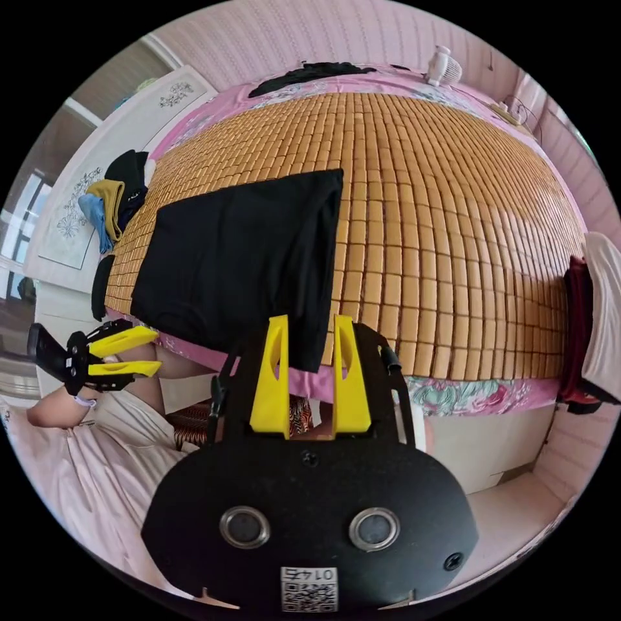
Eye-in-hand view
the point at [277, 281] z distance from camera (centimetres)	24.0
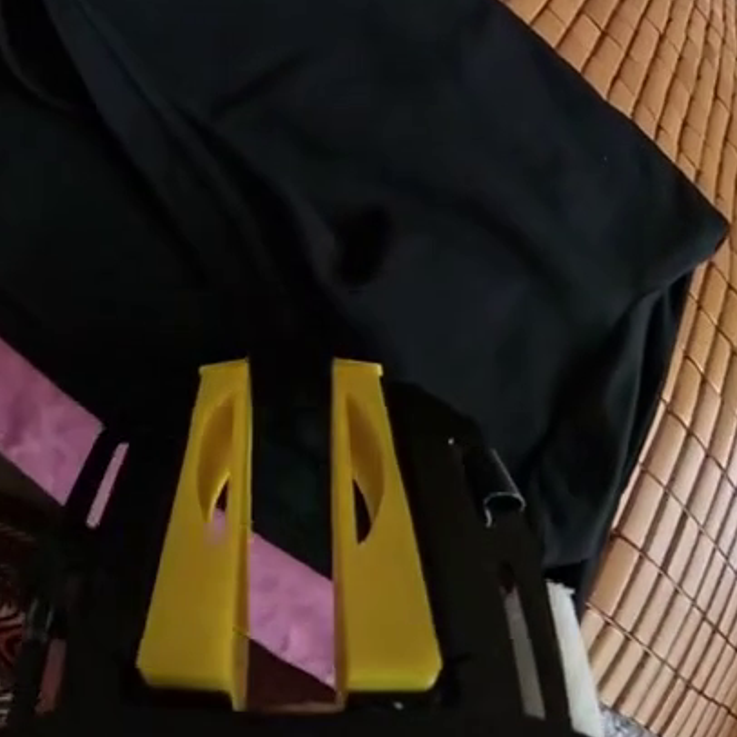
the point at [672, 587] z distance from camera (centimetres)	26.2
